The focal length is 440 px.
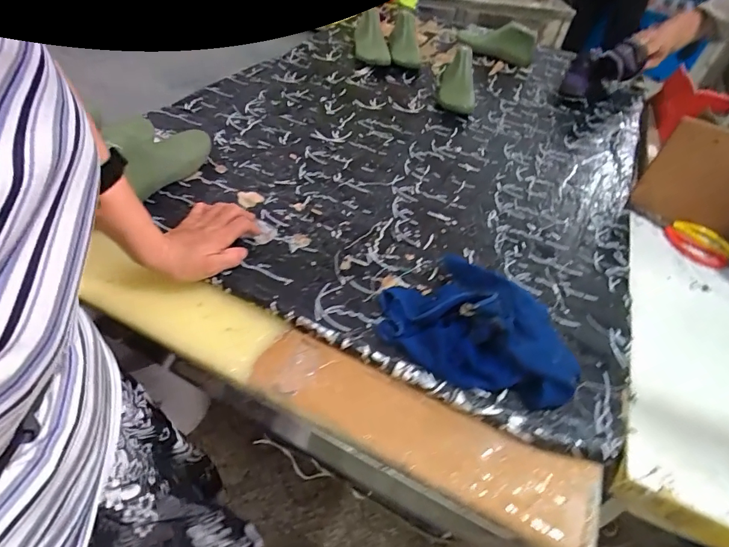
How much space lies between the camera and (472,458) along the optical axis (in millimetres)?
410

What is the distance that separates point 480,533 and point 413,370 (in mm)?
159

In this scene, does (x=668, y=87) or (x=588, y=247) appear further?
(x=668, y=87)

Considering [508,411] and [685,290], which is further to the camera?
[685,290]

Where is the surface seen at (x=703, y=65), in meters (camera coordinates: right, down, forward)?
(0.923, -0.565, 1.207)

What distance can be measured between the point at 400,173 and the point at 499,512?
0.485 meters

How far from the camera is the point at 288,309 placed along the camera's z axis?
0.481 m

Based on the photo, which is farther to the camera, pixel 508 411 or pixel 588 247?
pixel 588 247

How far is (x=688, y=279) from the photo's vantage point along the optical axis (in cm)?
60.5

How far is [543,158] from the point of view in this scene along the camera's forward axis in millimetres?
755

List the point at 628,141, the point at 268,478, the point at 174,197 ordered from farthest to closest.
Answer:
the point at 268,478 > the point at 628,141 > the point at 174,197

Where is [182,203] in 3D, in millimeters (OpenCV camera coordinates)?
(-241, -92, 587)

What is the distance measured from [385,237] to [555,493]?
34.1cm

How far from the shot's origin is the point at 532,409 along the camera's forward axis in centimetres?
43.4

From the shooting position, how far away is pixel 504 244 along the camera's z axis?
23.45 inches

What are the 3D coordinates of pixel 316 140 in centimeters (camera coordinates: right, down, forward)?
(-7.9, -21.9, 73.0)

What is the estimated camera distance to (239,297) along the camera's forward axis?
0.499m

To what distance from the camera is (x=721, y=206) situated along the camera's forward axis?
0.607m

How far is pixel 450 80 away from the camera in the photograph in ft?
2.905

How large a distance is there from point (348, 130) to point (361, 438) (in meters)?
0.543

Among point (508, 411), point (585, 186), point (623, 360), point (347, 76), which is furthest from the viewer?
point (347, 76)

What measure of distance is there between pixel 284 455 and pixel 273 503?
4.07 inches

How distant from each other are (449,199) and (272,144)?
300 mm
